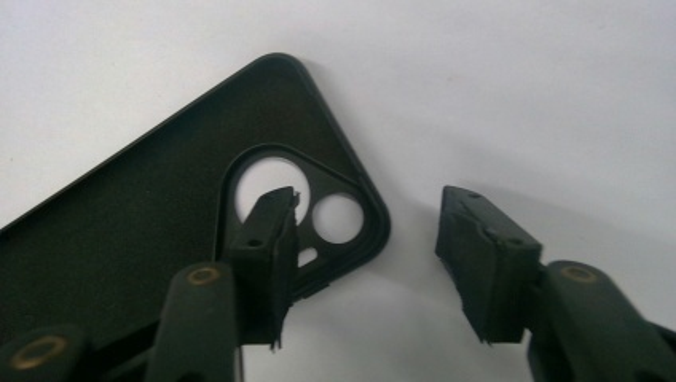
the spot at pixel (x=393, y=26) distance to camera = 12.5 cm.
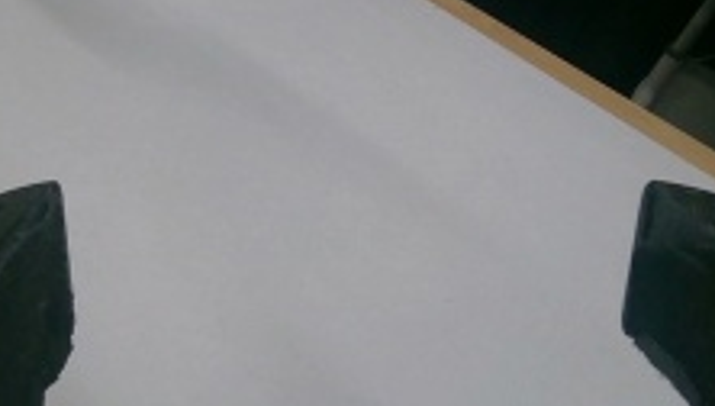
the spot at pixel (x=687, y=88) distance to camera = 166.1 cm.
